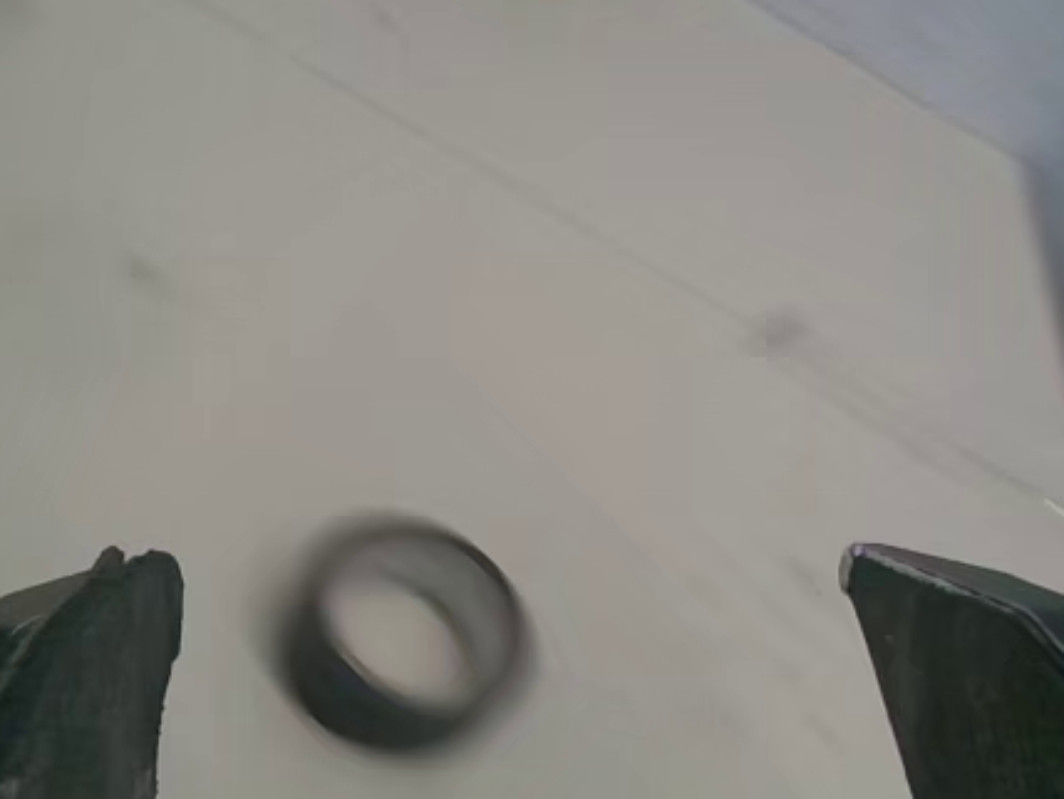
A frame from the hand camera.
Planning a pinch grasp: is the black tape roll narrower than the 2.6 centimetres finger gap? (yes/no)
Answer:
no
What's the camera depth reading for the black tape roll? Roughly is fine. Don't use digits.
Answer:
twenty-two centimetres
